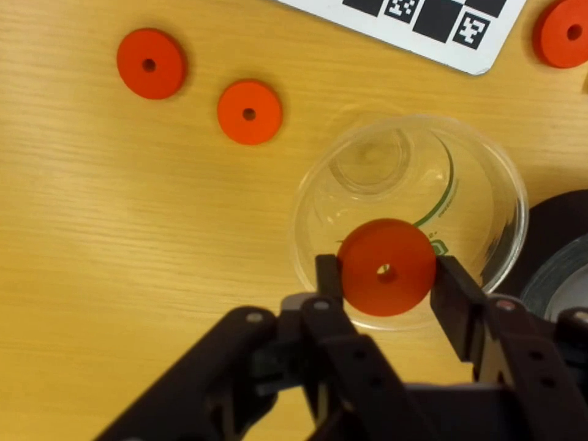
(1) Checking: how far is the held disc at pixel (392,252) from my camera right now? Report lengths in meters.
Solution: about 0.16m
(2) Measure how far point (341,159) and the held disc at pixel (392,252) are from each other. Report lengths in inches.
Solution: about 5in
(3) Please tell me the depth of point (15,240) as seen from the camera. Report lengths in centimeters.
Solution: about 31cm
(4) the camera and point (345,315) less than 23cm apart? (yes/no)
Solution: yes
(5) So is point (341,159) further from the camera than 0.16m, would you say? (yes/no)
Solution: yes
